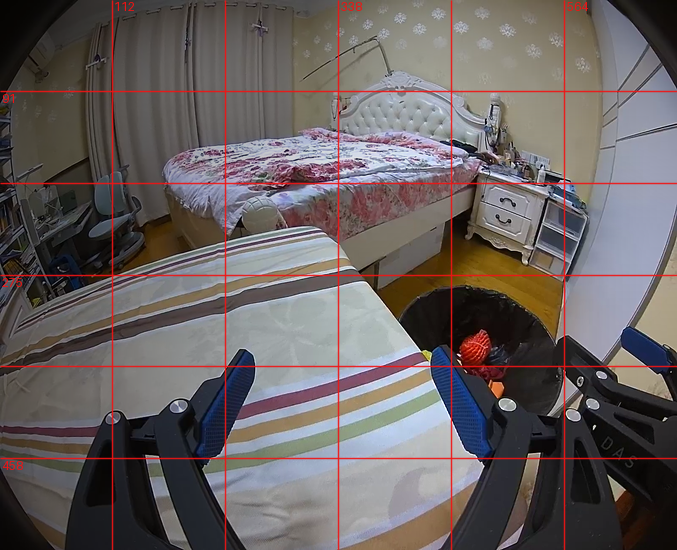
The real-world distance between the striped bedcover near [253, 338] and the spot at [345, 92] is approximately 3.10 metres.
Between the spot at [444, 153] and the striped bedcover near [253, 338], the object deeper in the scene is the spot at [444, 153].
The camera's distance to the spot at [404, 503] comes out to 0.12 metres.
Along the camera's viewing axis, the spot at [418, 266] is 1.50 metres out.
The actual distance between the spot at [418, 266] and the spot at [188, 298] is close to 1.38 metres.
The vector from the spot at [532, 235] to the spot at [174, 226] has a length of 2.90 metres.
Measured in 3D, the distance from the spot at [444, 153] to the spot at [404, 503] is 1.67 metres.
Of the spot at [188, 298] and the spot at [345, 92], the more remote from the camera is the spot at [345, 92].
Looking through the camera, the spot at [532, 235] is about 1.39 metres away.
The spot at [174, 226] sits 1.98 metres from the camera.
